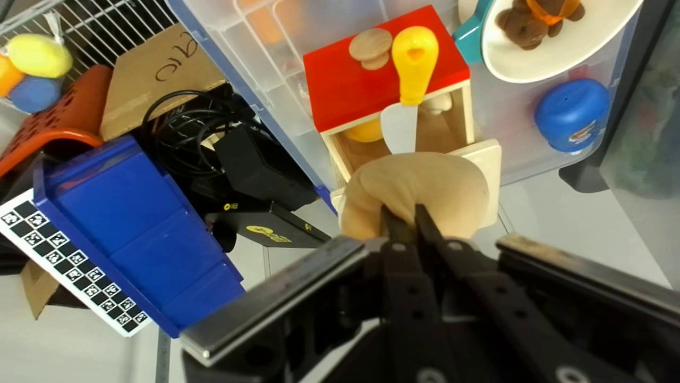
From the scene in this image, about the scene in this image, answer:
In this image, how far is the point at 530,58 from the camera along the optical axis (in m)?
0.35

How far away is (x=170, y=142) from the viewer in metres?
0.56

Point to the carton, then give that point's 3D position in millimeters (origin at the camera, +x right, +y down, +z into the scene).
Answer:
(154,88), at (-267, -150, 567)

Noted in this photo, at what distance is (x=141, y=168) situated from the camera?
1.632 feet

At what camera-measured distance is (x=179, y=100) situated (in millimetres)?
522

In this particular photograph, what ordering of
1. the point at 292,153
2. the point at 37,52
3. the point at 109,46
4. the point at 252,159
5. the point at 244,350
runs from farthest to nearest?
the point at 109,46
the point at 37,52
the point at 252,159
the point at 292,153
the point at 244,350

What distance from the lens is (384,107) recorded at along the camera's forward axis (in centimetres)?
28.1

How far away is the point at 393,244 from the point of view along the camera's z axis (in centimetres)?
12.6

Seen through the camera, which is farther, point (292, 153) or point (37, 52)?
point (37, 52)

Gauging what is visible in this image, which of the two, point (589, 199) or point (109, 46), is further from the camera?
point (589, 199)

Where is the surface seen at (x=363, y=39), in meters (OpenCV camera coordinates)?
(0.018, -0.113, 0.288)

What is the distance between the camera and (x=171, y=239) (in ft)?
1.81

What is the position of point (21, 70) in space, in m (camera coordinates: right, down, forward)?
(-0.501, -0.191, 0.616)

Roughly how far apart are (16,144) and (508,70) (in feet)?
2.37

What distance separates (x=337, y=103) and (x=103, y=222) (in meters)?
0.37

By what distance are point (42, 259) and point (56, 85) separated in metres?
0.30

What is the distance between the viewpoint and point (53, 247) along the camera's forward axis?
0.55 meters

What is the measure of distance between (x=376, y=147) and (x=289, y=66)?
10.8 cm
